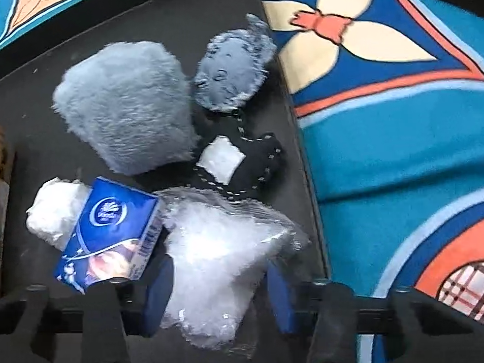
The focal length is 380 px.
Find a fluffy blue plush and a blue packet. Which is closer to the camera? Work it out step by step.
Fluffy blue plush: at (126, 100), depth ≈ 18.3 cm
Blue packet: at (117, 231), depth ≈ 20.5 cm
Depths: 18.3 < 20.5
Closer: fluffy blue plush
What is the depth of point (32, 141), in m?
0.302
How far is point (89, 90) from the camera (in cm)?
18.4
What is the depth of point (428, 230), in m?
0.172
